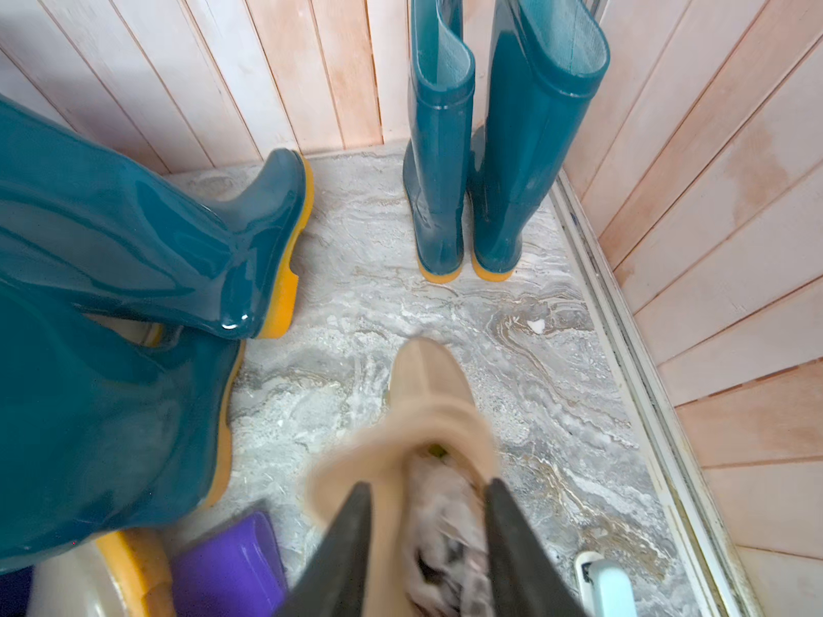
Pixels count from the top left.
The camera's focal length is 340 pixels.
To reach the dark teal boot located at [69, 219], the hand has to go left.
To face the dark teal boot located at [69, 219] head-on, the arm should shift in its camera frame up.
In the gripper's forward direction, the gap from the tips to the dark teal boot located at [69, 219] measures 21.2cm.
